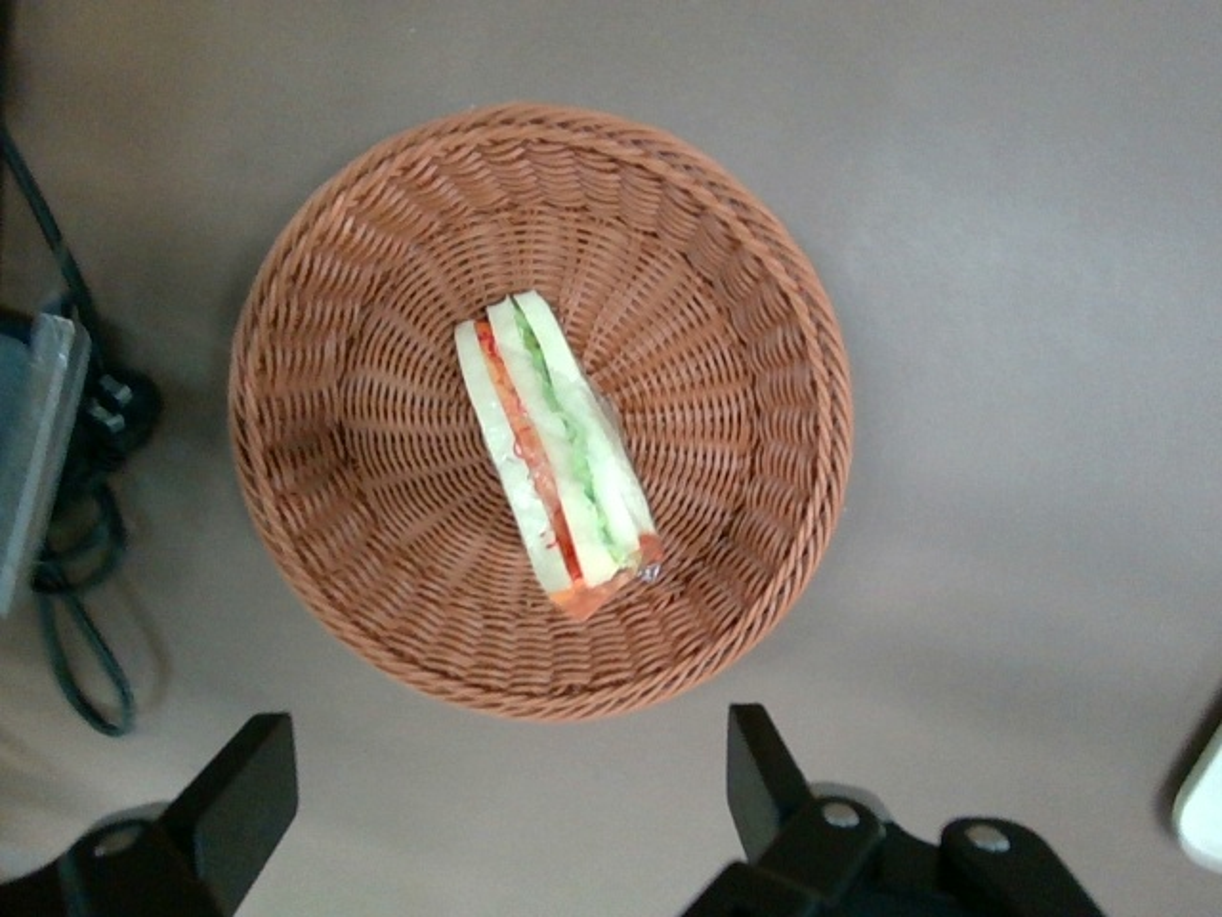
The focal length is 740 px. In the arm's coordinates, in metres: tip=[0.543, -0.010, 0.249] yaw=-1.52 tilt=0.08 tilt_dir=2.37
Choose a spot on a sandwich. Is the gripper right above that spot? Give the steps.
Sandwich: pixel (587, 530)
Where the gripper would land: (600, 534)
Gap right in the picture: about -0.006 m
Gap up in the picture: about 0.001 m
Picture right, in the arm's axes = (cos(yaw), sin(yaw)) = (cos(-1.52), sin(-1.52)) = (0.051, -0.999)
Picture up, in the arm's axes = (-sin(yaw), cos(yaw)) = (0.999, 0.051)
Move = gap right * picture right + gap up * picture up = -0.006 * (0.051, -0.999) + 0.001 * (0.999, 0.051) = (0.001, 0.006) m
Goal = tip + move = (0.543, -0.010) + (0.001, 0.006) = (0.544, -0.004) m
Distance to move = sqrt(0.001^2 + 0.006^2) = 0.006 m
Lined up (within 0.02 m)? 0.006 < 0.02, so yes
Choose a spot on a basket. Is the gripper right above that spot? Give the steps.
Basket: pixel (694, 310)
Where the gripper would land: (600, 534)
Gap right in the picture: about 0.040 m
Gap up in the picture: about 0.083 m
Picture right, in the arm's axes = (cos(yaw), sin(yaw)) = (cos(-1.52), sin(-1.52)) = (0.051, -0.999)
Picture up, in the arm's axes = (-sin(yaw), cos(yaw)) = (0.999, 0.051)
Move = gap right * picture right + gap up * picture up = 0.040 * (0.051, -0.999) + 0.083 * (0.999, 0.051) = (0.085, -0.036) m
Goal = tip + move = (0.543, -0.010) + (0.085, -0.036) = (0.628, -0.046) m
Distance to move = sqrt(0.085^2 + (-0.036)^2) = 0.092 m
Lined up (within 0.02 m)? 0.092 >= 0.02, so no
